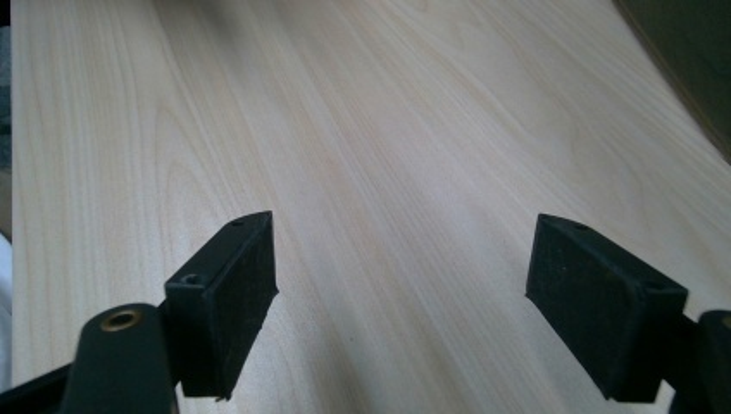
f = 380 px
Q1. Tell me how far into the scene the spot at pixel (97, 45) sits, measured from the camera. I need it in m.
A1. Approx. 0.218 meters.

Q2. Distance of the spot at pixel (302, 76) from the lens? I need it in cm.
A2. Approx. 20.5 centimeters.

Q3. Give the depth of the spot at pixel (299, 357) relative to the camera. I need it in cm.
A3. Approx. 13.0 centimeters.

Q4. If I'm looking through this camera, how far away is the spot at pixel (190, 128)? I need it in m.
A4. Approx. 0.185 meters.

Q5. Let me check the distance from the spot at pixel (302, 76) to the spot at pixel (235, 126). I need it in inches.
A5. Approx. 1.9 inches.

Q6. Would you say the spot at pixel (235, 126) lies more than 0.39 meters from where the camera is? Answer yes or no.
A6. No.

